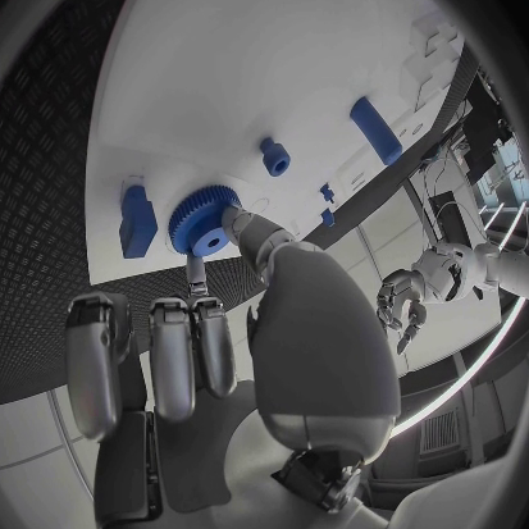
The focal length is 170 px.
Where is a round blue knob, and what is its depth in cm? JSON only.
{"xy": [276, 160], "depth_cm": 7.9}
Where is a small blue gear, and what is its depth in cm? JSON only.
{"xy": [195, 226], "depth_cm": 12.3}
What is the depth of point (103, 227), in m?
0.09
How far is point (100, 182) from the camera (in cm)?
6.3
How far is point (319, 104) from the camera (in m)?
0.08
